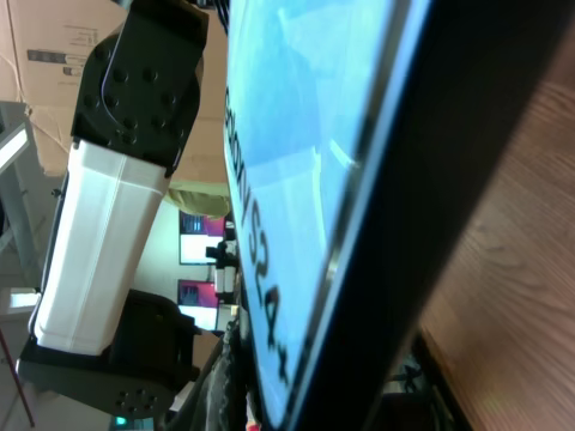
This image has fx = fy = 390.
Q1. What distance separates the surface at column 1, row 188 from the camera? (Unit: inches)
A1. 139.8 inches

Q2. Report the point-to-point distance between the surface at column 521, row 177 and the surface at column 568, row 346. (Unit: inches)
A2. 6.4 inches

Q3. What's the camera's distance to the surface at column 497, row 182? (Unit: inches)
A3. 17.2 inches

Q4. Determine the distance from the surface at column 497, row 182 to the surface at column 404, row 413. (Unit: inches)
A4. 11.8 inches

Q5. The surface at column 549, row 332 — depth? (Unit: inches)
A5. 14.4 inches

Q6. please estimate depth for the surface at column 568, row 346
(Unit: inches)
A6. 13.7 inches

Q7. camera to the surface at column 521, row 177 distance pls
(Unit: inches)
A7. 15.9 inches

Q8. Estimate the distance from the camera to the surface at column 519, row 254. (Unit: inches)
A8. 15.9 inches

